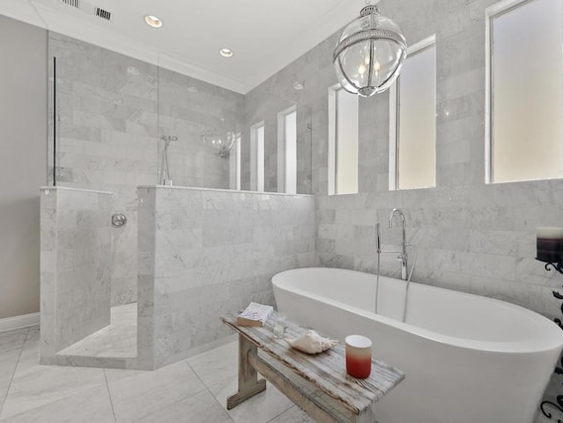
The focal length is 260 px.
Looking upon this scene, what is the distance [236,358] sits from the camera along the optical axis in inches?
84.7

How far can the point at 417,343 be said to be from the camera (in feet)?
3.99

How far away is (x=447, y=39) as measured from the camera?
6.68 ft

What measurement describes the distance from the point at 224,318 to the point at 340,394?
2.93 ft

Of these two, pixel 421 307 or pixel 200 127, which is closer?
pixel 421 307

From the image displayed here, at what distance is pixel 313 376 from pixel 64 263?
2.25m

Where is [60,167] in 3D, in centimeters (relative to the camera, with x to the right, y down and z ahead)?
(-237, -47, 290)

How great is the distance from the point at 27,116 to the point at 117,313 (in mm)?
2276

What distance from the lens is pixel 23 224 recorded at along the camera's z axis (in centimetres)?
276

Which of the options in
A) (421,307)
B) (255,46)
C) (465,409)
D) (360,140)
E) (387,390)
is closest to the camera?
(387,390)

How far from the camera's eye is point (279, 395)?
1.70 meters

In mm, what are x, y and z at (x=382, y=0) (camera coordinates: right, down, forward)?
(969, -2012, 2466)

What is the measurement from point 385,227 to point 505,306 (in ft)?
3.46

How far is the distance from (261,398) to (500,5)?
10.3 ft

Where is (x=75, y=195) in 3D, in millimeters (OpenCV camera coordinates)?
(-1783, -137, 2336)

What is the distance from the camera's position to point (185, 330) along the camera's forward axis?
2149mm

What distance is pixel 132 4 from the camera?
107 inches

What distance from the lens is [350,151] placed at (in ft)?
9.77

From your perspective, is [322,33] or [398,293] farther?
[322,33]

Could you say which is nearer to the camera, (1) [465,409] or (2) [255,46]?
(1) [465,409]

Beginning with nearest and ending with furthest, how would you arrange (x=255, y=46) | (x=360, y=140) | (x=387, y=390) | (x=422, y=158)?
1. (x=387, y=390)
2. (x=422, y=158)
3. (x=360, y=140)
4. (x=255, y=46)

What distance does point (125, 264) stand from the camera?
10.7ft

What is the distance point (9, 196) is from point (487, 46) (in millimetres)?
4407
